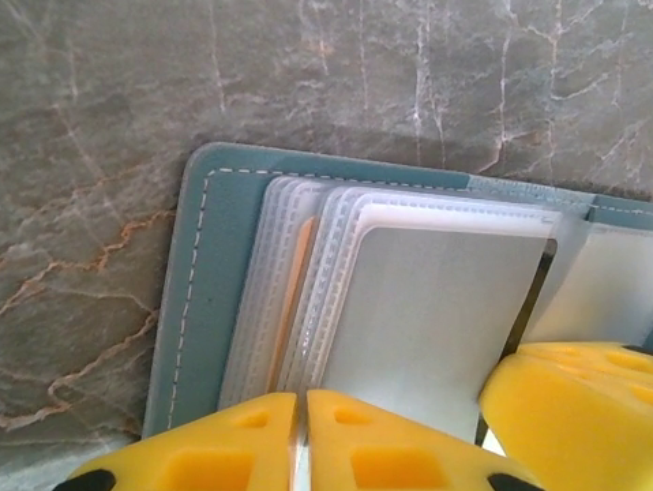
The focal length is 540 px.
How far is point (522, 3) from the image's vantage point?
3.90 inches

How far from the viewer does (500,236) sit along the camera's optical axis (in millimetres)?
105

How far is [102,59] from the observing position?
65 millimetres

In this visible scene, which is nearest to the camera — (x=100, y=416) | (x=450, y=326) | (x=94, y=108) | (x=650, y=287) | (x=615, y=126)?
(x=94, y=108)

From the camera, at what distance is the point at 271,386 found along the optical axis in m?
0.09

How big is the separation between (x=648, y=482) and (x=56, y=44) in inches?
4.47

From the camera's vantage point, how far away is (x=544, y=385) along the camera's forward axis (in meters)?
0.11

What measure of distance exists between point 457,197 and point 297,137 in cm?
3.3

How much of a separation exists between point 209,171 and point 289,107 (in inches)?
0.64

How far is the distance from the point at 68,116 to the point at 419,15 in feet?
0.19

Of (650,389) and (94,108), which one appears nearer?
(94,108)

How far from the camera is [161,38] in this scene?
0.222 feet

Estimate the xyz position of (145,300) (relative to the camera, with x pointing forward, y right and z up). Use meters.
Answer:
(0.083, -0.028, -0.009)

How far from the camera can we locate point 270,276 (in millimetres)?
84

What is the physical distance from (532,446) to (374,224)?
0.06 m

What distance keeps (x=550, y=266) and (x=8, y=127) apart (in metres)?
0.11

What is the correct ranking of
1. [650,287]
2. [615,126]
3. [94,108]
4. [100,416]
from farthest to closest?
[650,287] → [615,126] → [100,416] → [94,108]

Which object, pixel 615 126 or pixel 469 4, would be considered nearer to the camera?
pixel 469 4

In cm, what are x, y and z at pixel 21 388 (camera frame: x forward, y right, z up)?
(7.8, -4.6, -2.1)

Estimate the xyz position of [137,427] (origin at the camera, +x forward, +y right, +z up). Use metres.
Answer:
(0.093, -0.033, -0.032)

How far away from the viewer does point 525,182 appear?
0.401 feet

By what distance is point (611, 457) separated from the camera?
0.331ft
